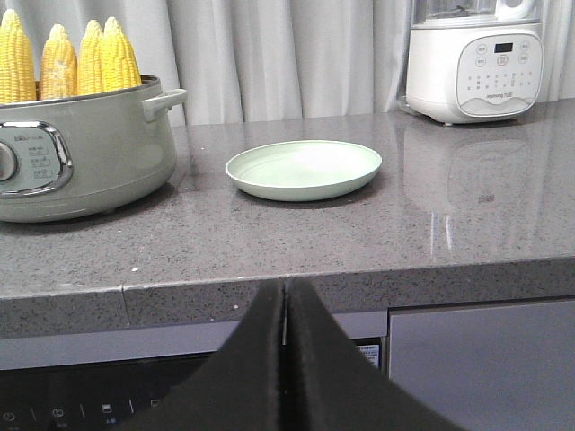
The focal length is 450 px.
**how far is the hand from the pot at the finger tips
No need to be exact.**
16 in

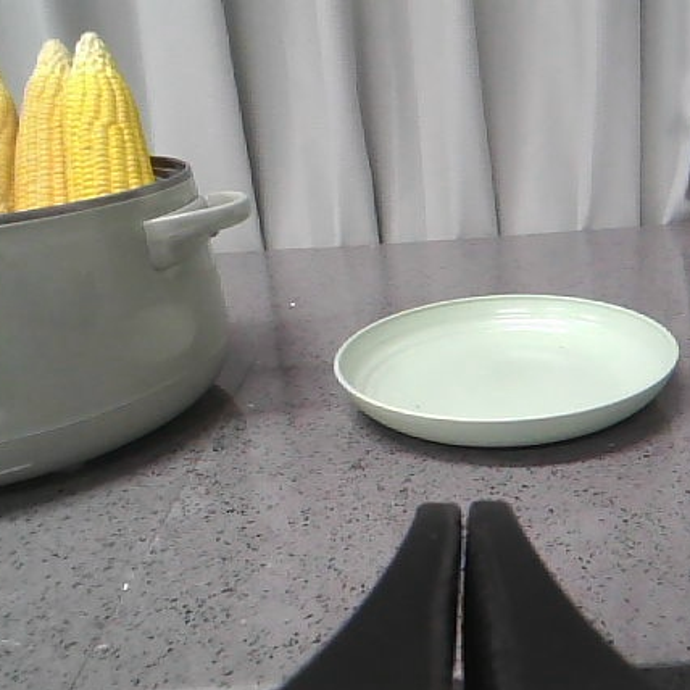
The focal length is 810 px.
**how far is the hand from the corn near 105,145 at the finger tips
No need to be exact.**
17 in

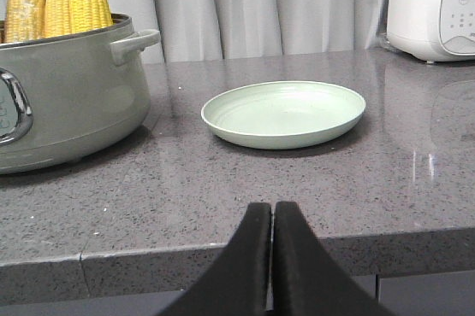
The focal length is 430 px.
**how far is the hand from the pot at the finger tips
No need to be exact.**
14 in

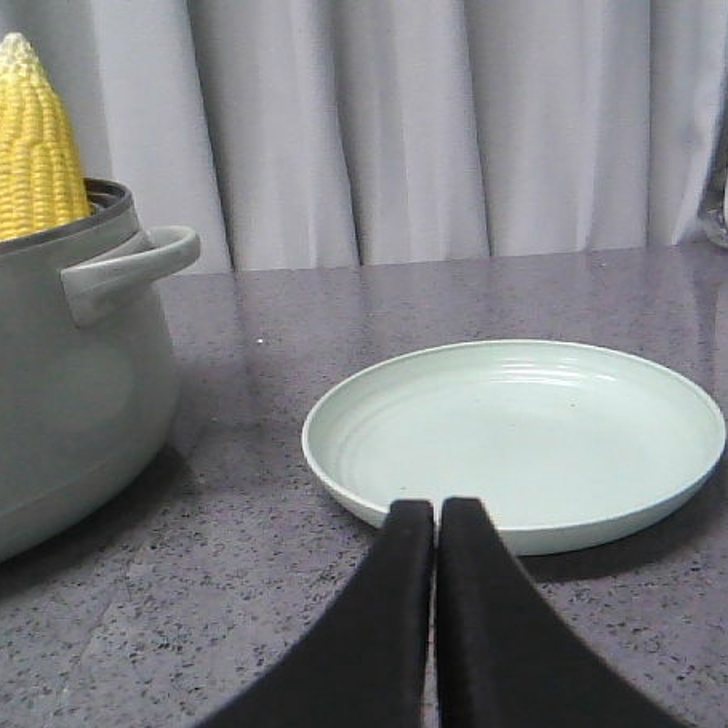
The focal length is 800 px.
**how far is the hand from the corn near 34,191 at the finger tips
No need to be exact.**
13 in

